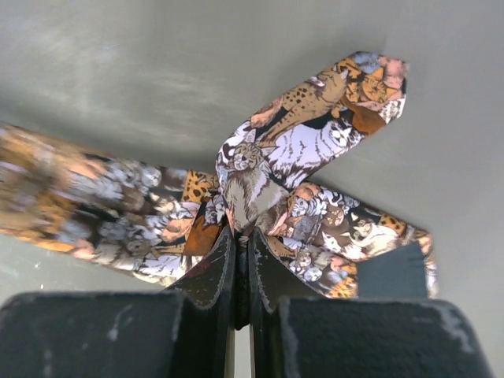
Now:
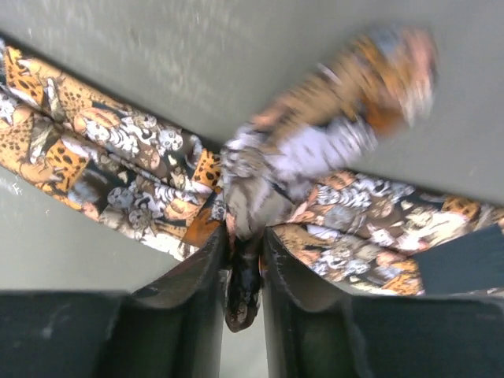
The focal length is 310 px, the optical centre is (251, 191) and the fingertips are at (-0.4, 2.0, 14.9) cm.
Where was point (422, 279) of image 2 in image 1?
[358, 284]
